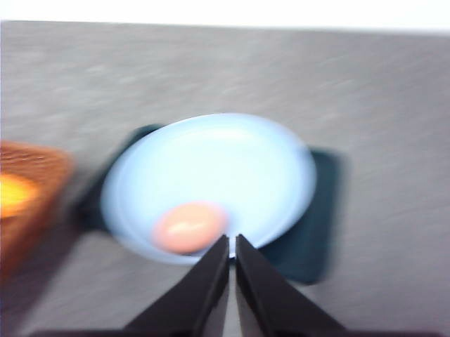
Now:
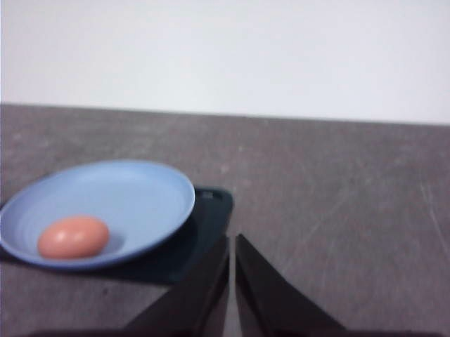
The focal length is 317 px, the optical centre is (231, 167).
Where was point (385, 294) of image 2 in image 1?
out of view
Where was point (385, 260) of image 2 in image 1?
out of view
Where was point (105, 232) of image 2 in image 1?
[223, 218]
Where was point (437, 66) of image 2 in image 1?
out of view
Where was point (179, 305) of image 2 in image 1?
on the gripper
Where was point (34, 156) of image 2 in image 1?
[121, 95]
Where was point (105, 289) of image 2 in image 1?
hidden
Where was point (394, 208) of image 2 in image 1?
out of view
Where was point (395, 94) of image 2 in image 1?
out of view
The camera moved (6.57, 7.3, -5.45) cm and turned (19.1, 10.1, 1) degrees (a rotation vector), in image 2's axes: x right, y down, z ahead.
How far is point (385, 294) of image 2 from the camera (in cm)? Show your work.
In image 1: out of view, so can't triangulate
Depth ~ 28.2 cm
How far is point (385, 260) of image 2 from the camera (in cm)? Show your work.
In image 1: out of view, so can't triangulate
Depth ~ 32.0 cm
